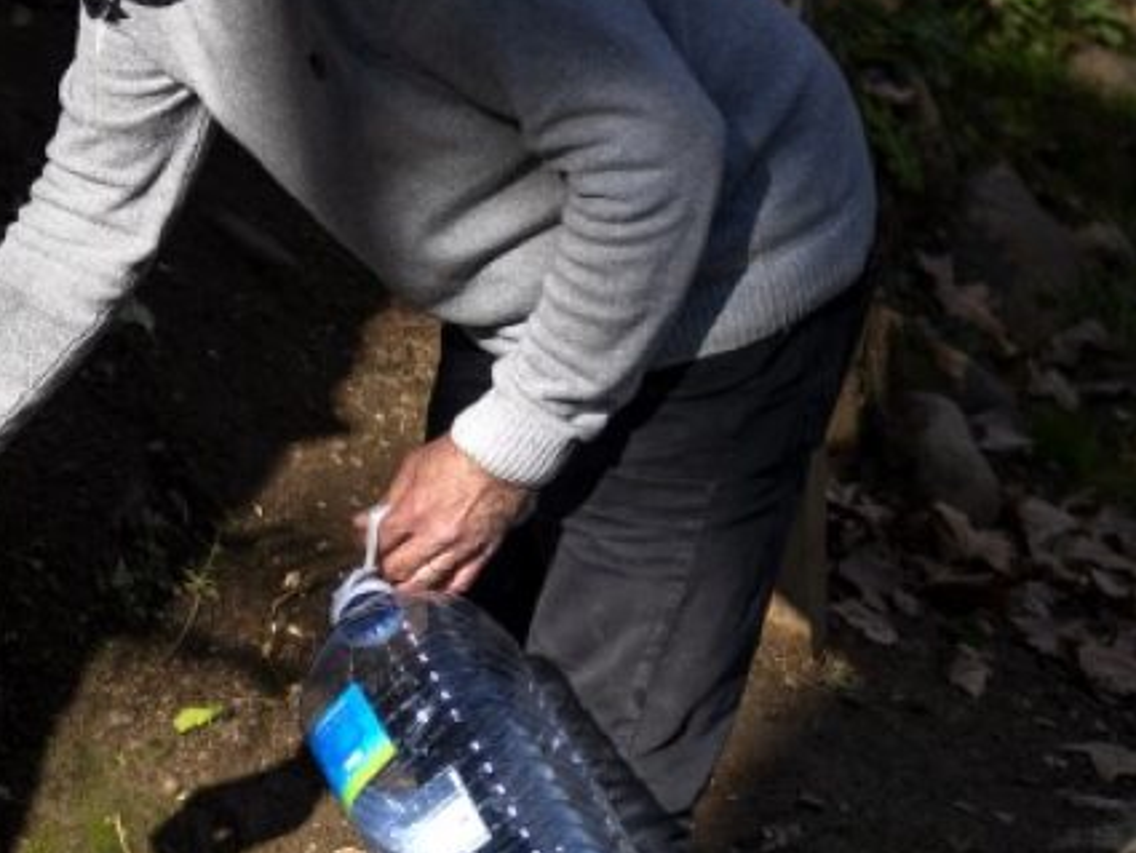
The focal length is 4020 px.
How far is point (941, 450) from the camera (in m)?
8.438
